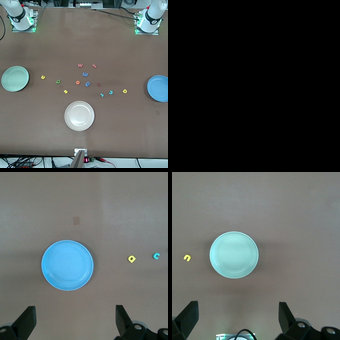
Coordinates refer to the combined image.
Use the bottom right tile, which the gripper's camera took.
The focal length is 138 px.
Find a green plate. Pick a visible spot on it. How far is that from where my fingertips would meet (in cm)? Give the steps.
Where the fingertips would meet: at (240, 305), depth ≈ 16.4 cm
Green plate: at (234, 255), depth ≈ 58.2 cm
Ahead = object depth - fingertip depth = 58.2 - 16.4 = 41.8 cm
Right of the fingertips ≈ -5.1 cm
Down from the fingertips ≈ -6.0 cm
Distance = √(ahead² + right² + down²) = √(41.8² + (-5.1)² + (-6.0)²) = 42.5 cm
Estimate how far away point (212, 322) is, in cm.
65.8
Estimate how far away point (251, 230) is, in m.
0.564
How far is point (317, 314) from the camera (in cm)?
69.2
